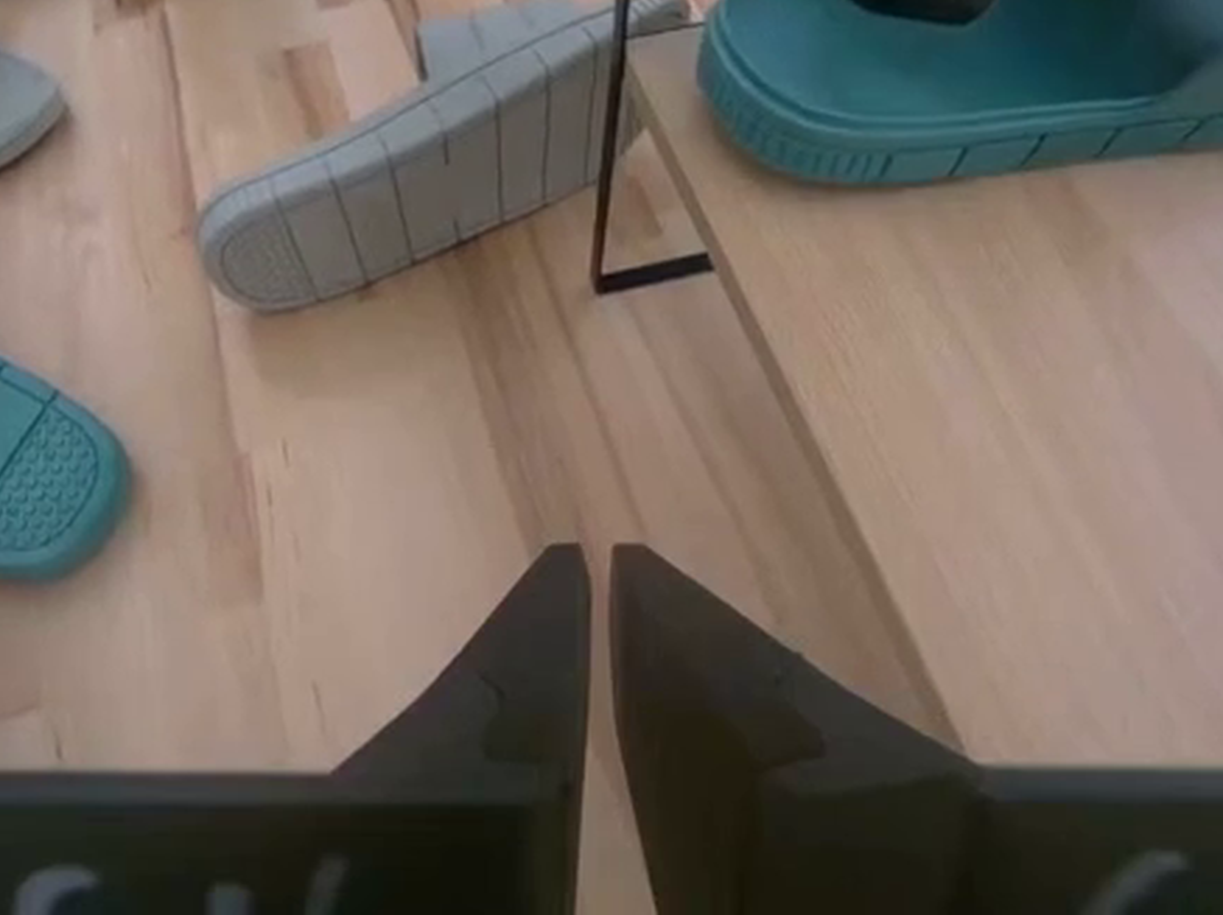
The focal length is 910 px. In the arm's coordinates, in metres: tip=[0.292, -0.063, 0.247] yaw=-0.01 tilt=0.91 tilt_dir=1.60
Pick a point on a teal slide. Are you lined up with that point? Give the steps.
Teal slide: at (1034, 62)
Going straight down, the gripper lands at: (592, 842)
Gap right in the picture ≈ 0.146 m
Gap up in the picture ≈ 0.201 m
Picture right, in the arm's axes = (cos(yaw), sin(yaw)) = (cos(-0.01), sin(-0.01)) = (1.000, -0.010)
Picture up, in the arm's axes = (-sin(yaw), cos(yaw)) = (0.010, 1.000)
Move = gap right * picture right + gap up * picture up = 0.146 * (1.000, -0.010) + 0.201 * (0.010, 1.000) = (0.148, 0.200) m
Target = tip + move = (0.292, -0.063) + (0.148, 0.200) = (0.440, 0.137) m
Length of the move = sqrt(0.148^2 + 0.200^2) = 0.249 m
Lined up (within 0.02 m)? 0.249 >= 0.02, so no
